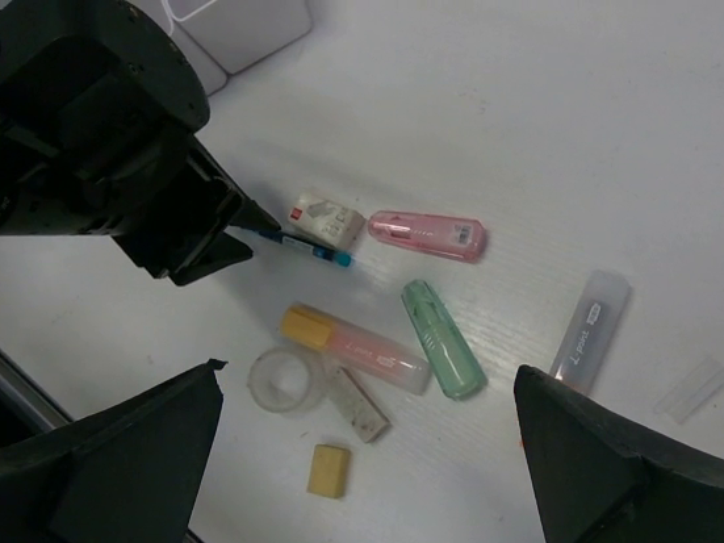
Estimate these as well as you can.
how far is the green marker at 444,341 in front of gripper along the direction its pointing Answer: 12.1 centimetres.
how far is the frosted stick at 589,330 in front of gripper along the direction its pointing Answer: 10.5 centimetres.
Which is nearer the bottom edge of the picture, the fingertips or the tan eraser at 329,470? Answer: The tan eraser at 329,470 is closer to the bottom edge than the fingertips.
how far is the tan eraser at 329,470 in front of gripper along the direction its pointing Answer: 5.9 centimetres.
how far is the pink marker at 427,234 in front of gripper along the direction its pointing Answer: 18.7 centimetres.
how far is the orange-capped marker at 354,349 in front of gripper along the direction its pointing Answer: 12.9 centimetres.
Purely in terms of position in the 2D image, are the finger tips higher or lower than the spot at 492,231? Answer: The finger tips are lower in the 2D image.
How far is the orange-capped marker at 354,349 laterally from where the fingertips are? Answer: Probably 1.7 centimetres left.
